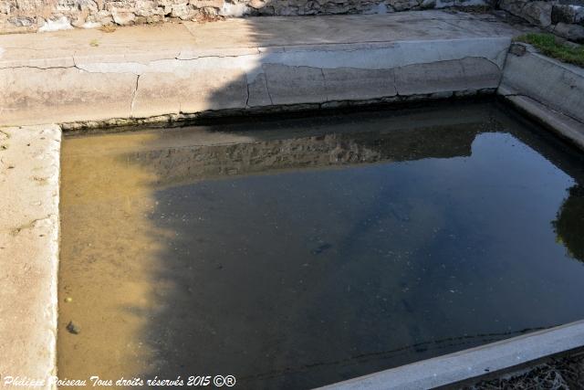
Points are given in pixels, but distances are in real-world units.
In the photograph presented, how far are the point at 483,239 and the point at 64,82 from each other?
389 cm

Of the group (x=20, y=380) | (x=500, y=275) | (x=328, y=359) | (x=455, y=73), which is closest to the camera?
(x=20, y=380)

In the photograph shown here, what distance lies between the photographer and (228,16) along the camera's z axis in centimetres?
664

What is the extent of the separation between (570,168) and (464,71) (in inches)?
70.0

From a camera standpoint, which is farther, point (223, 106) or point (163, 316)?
point (223, 106)

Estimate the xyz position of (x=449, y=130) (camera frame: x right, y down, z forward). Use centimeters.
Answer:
(162, -67, 558)

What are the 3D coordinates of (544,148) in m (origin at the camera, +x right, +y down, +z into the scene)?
(2.45, -0.45, 5.26)

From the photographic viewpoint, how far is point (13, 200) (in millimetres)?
3688

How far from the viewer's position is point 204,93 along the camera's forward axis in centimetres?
534

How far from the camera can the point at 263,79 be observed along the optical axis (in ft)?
18.1

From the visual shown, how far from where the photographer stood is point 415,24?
6801mm

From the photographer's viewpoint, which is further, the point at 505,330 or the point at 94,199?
the point at 94,199

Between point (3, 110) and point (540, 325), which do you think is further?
point (3, 110)

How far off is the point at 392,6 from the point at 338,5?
825 mm

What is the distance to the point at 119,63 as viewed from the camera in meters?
5.15

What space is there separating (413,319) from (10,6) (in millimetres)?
5163

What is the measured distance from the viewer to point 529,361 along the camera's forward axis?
2.50m

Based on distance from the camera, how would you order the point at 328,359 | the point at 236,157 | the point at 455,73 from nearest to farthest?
1. the point at 328,359
2. the point at 236,157
3. the point at 455,73

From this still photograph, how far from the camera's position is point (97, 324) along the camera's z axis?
3014 millimetres

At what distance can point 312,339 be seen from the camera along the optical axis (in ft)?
9.84

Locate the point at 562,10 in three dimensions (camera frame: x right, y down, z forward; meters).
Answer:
(3.26, -2.22, 6.52)

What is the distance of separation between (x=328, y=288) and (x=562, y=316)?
140 cm

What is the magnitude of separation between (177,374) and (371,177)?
2.44 m
